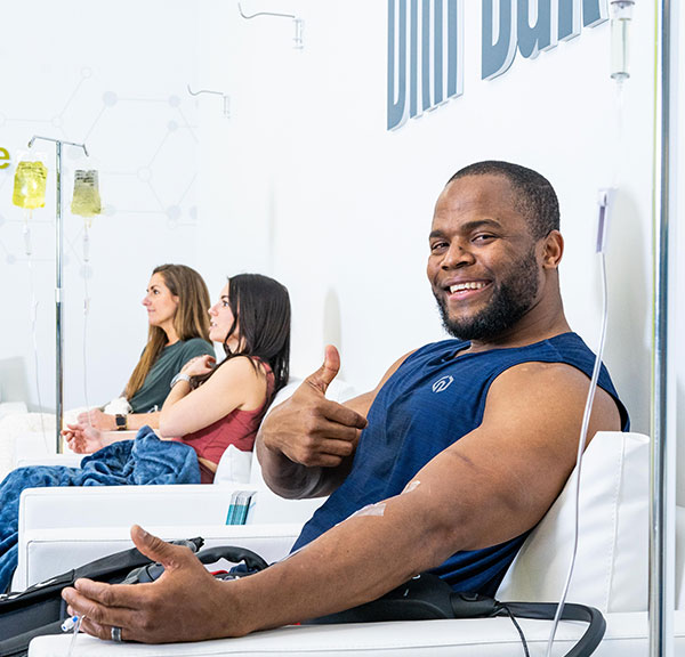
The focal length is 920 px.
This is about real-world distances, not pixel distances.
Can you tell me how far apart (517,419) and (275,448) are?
43 centimetres

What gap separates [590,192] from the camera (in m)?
1.49

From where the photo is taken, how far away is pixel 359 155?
2.62 metres

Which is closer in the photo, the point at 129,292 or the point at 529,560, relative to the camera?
the point at 529,560

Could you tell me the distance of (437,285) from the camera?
147 centimetres

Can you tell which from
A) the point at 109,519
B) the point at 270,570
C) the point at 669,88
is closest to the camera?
the point at 669,88

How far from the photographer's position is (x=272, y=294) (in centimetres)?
266

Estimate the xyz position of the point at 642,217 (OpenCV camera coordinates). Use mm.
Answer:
(438, -163, 1346)

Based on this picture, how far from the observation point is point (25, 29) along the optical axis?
4863mm

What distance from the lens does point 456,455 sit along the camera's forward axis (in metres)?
1.08

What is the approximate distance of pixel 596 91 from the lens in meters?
1.46

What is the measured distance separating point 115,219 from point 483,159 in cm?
349

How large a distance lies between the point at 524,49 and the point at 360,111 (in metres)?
0.98

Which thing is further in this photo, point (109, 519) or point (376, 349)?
point (376, 349)

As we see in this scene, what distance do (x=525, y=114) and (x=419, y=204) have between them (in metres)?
0.53

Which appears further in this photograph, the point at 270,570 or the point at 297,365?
the point at 297,365

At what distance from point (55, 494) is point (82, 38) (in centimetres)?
360

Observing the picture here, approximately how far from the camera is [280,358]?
2.63 m

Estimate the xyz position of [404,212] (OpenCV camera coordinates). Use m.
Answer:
(0.15, -0.29, 2.27)

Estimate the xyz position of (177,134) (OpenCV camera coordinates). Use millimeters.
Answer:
(-908, -1072, 5074)

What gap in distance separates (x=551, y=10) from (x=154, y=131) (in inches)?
148

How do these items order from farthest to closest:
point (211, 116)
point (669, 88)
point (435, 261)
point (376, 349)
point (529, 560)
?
point (211, 116)
point (376, 349)
point (435, 261)
point (529, 560)
point (669, 88)

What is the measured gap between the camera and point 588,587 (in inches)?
43.2
